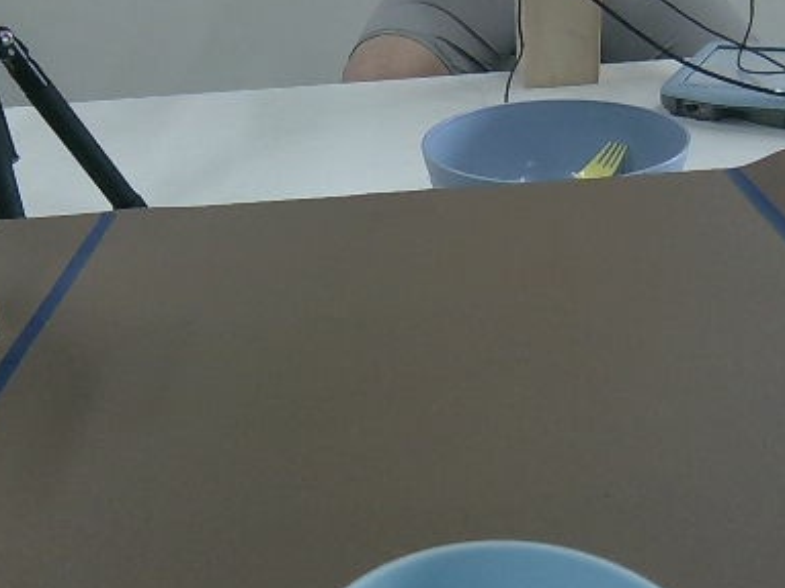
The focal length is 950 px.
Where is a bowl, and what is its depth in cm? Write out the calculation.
Position in the image: (525, 140)
Edge pixels: (422, 148), (686, 132)
Size in the image = √((686 − 422)² + (148 − 132)²) = 264 px
Physical size ≈ 19.6 cm
Distance = focal length × physical size / size in the image = 950 × 19.6 / 264 = 70.5 cm
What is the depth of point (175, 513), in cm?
35.0
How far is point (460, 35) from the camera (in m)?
1.340
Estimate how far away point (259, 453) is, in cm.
37.8
